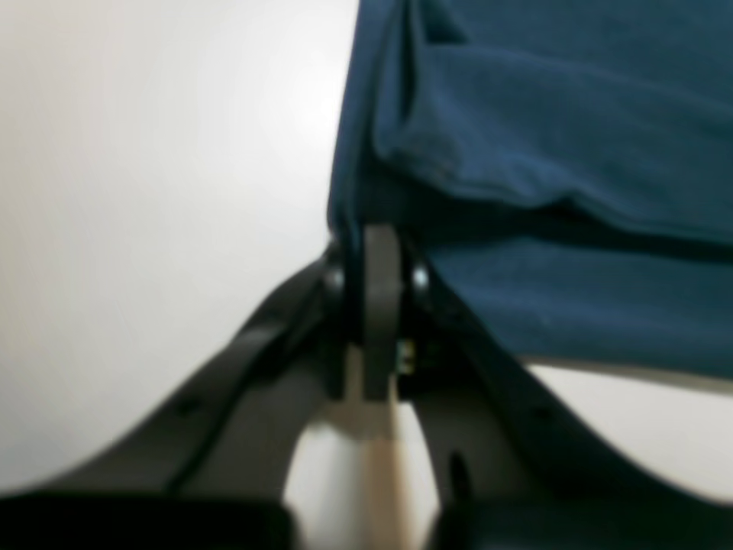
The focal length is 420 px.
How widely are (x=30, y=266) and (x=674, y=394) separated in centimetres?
19.2

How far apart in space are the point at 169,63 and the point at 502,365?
111 mm

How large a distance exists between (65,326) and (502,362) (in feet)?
0.343

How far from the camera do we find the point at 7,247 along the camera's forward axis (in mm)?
102

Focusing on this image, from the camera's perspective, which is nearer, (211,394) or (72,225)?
(211,394)

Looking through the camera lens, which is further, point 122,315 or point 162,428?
point 122,315

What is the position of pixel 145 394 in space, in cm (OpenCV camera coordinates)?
(-5.7, 3.1, 10.6)

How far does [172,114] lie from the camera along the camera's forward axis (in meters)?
0.110

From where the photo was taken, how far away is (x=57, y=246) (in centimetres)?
10.4

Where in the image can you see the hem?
(593,153)

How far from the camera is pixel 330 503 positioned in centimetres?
11.7

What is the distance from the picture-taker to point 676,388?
134mm

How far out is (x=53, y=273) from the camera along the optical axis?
10.4 cm

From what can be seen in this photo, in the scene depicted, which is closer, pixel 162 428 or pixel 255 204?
pixel 162 428

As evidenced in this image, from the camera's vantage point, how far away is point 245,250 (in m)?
0.111

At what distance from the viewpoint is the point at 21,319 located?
4.02 inches

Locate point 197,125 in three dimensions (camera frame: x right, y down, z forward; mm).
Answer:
(-45, -40, 111)

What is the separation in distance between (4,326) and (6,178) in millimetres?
37
